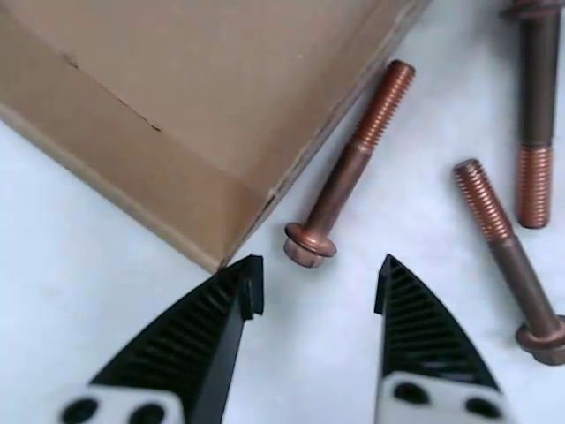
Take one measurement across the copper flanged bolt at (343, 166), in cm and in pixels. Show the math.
True size ≈ 6.8 cm
Opposite edges: (300, 264), (380, 83)
Size in the image = sqrt((380 - 300)^2 + (264 - 83)^2) = 198 px
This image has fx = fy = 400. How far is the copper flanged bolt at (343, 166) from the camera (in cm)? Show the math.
Distance from the camera = focal length * true size / size in the image = 400 * 6.8 / 198 = 13.7 cm
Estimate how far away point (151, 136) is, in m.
0.148
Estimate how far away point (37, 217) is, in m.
0.183
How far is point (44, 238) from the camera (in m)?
0.185
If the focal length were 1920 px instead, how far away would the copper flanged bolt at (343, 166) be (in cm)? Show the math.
Distance from the camera = focal length * true size / size in the image = 1920 * 6.8 / 198 = 65.9 cm
